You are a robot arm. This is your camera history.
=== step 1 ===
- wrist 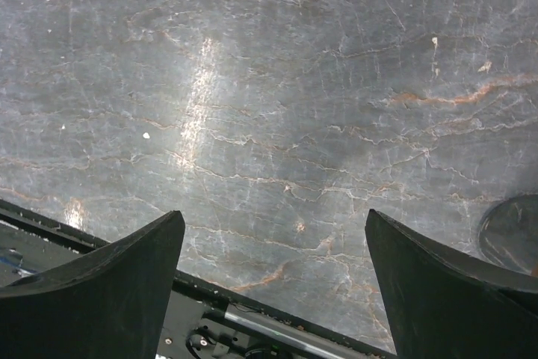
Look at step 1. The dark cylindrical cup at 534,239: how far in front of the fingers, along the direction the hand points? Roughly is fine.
7 centimeters.
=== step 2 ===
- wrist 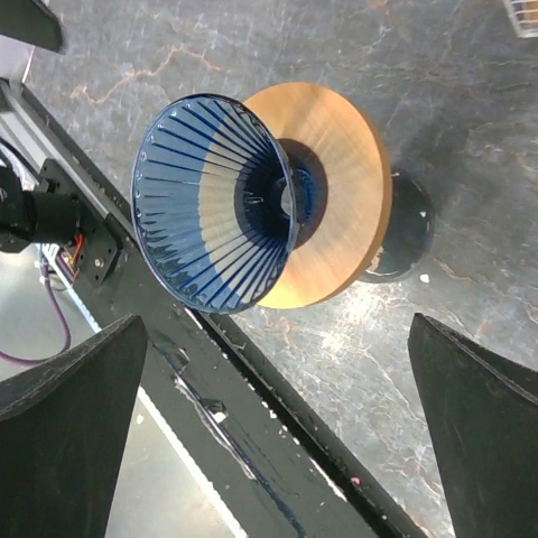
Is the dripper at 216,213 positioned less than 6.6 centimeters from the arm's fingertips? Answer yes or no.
No.
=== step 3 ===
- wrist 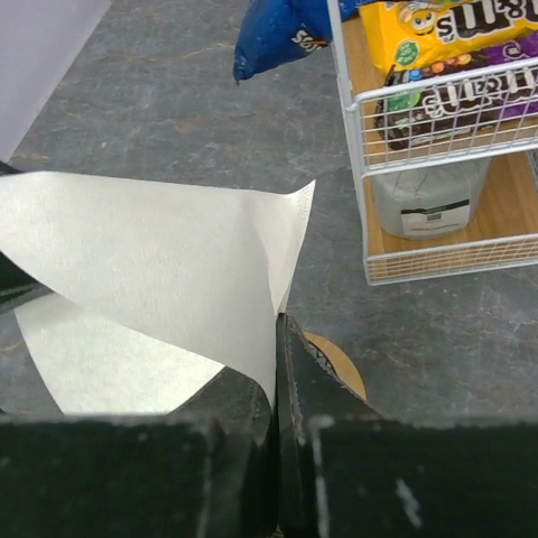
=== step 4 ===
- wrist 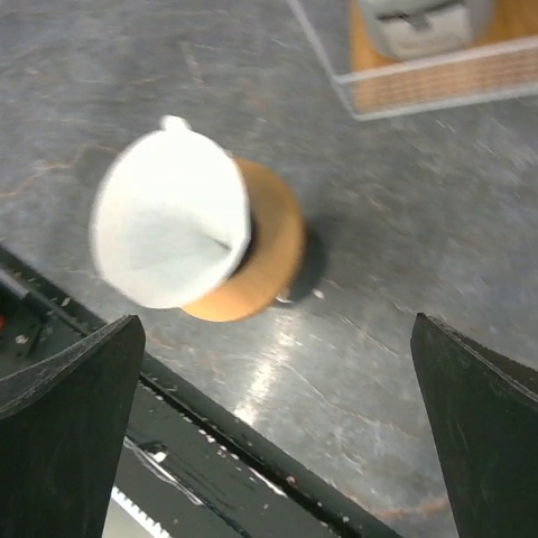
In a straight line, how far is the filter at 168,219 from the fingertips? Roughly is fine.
21 centimeters.
